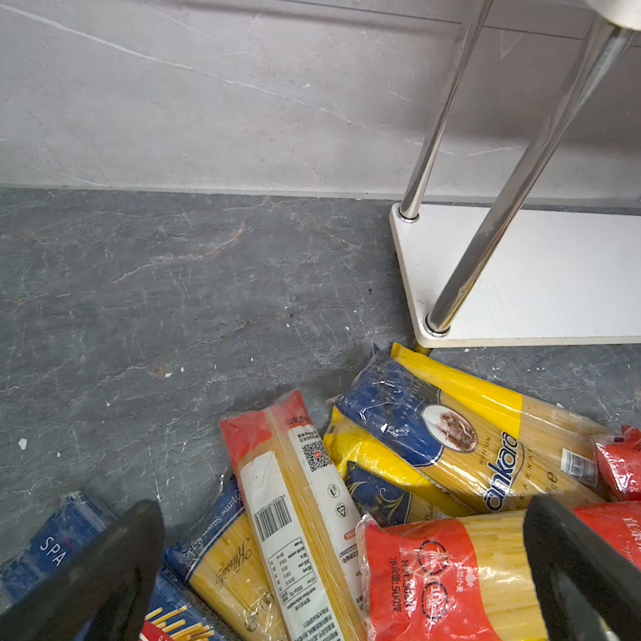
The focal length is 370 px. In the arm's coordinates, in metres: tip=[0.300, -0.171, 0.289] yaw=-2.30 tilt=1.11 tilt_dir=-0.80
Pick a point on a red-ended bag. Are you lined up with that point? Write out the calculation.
Red-ended bag: pixel (447, 577)
Where the gripper would land if lowered straight down: (298, 581)
Gap right in the picture ≈ 0.101 m
Gap up in the picture ≈ 0.000 m
Picture right, in the arm's axes = (cos(yaw), sin(yaw)) = (cos(-2.30), sin(-2.30)) = (-0.666, -0.746)
Picture up, in the arm's axes = (-sin(yaw), cos(yaw)) = (0.746, -0.666)
Move = gap right × picture right + gap up × picture up = 0.101 × (-0.666, -0.746) + 0.000 × (0.746, -0.666) = (-0.067, -0.075) m
Goal = tip + move = (0.300, -0.171) + (-0.067, -0.075) = (0.233, -0.246) m
Length of the move = √((-0.067)² + (-0.075)²) = 0.101 m
Lined up (within 0.02 m)? 0.101 ≥ 0.02, so no
